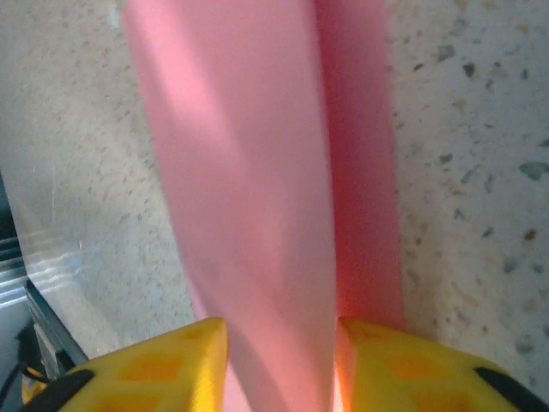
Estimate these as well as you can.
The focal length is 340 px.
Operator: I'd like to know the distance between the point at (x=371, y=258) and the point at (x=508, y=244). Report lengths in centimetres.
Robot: Best guess: 3.0 cm.
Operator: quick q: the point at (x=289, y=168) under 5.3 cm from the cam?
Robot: No.
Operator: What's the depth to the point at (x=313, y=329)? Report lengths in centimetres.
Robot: 10.5 cm or so.
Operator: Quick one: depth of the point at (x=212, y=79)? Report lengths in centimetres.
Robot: I'd say 11.2 cm.
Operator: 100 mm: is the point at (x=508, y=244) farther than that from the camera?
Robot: No.
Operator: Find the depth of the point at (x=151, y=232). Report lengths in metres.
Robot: Maybe 0.171 m.
